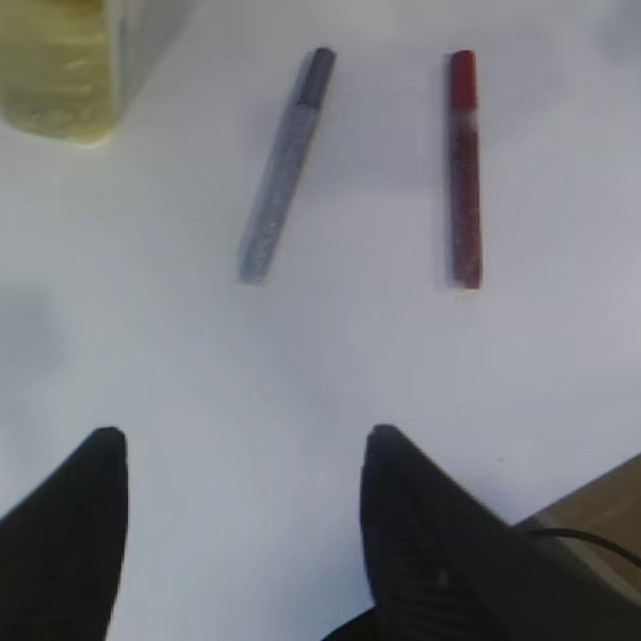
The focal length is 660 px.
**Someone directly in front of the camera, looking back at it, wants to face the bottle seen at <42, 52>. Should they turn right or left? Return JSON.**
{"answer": "right"}

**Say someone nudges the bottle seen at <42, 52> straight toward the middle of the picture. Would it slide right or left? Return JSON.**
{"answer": "right"}

